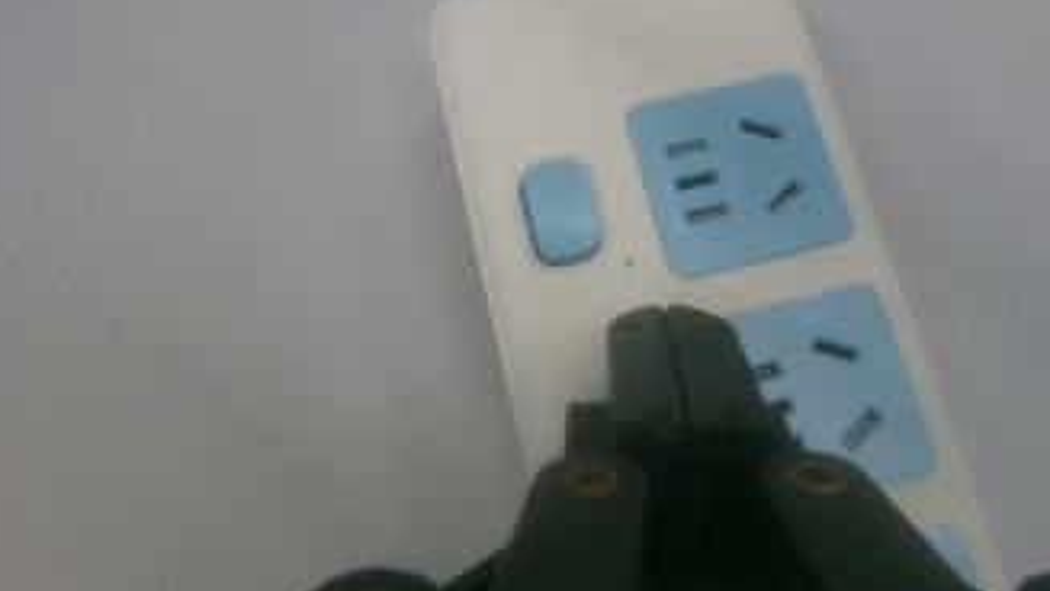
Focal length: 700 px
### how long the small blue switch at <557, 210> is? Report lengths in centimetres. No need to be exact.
About 2 centimeters.

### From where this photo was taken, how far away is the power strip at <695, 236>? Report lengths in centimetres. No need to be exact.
About 12 centimeters.

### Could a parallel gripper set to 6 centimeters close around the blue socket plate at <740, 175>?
Yes.

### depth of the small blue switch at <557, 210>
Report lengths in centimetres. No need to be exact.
About 12 centimeters.

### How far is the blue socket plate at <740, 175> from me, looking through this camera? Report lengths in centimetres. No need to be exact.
About 12 centimeters.

